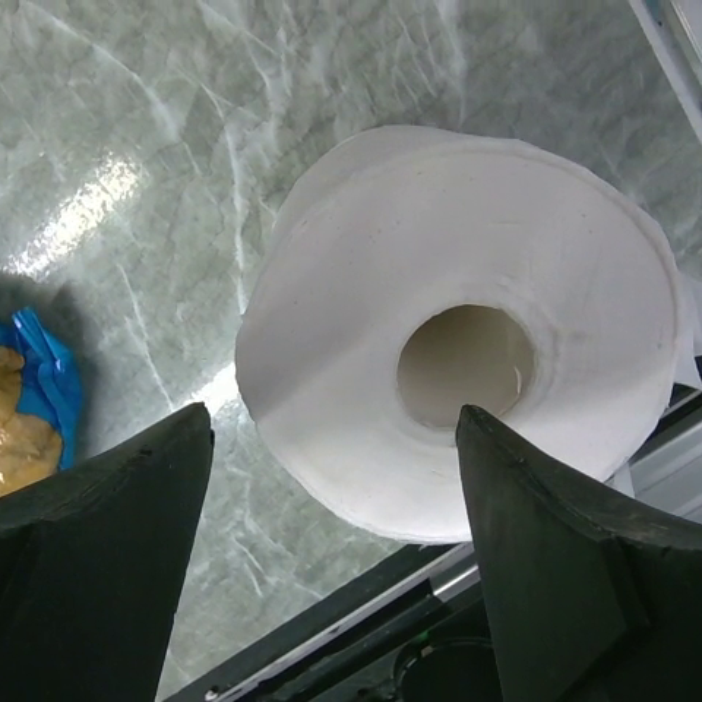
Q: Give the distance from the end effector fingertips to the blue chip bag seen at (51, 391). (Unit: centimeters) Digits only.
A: 13.7
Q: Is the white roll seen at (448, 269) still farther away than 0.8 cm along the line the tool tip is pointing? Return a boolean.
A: True
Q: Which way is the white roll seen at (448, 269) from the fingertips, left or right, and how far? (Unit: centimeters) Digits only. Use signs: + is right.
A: 2.7
